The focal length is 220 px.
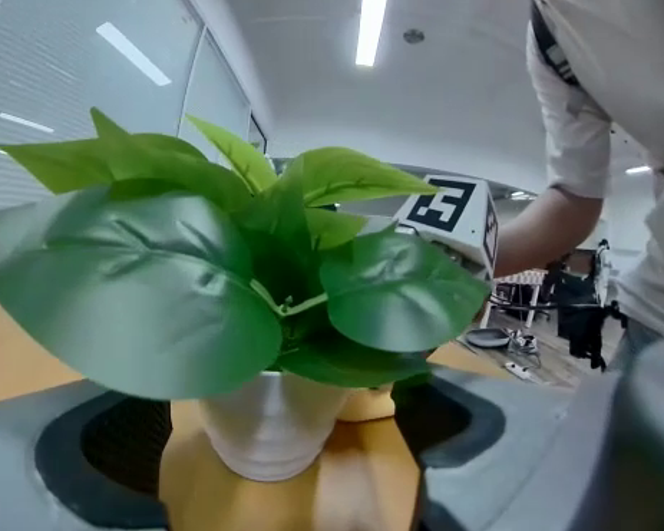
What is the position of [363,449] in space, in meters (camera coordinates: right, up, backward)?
(0.030, -0.141, -0.140)

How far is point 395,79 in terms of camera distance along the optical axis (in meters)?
2.513

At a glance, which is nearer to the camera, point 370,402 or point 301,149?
point 370,402

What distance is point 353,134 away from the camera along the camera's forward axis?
2.924 meters

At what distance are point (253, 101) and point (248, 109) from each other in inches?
5.19

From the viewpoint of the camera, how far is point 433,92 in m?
2.538

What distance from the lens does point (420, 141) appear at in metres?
2.926

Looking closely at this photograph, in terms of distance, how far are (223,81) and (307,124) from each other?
1.775m

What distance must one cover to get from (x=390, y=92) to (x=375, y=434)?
380.3cm

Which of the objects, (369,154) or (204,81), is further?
(369,154)

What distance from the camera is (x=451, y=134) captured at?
283.3 cm

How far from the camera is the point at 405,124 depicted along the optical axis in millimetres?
2897

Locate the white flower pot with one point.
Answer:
[266,424]

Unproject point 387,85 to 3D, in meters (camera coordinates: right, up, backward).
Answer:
(0.913, 2.580, -2.621)

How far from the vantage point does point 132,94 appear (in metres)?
0.525

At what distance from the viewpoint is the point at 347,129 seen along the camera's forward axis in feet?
9.546

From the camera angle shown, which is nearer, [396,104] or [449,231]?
[449,231]

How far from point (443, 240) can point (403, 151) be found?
11.118ft
